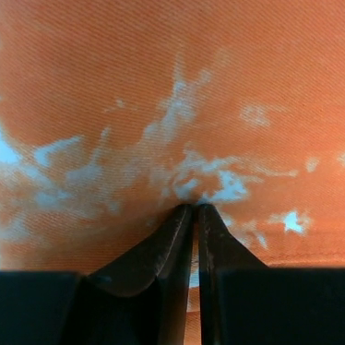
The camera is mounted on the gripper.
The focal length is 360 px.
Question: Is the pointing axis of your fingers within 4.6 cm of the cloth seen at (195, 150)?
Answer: yep

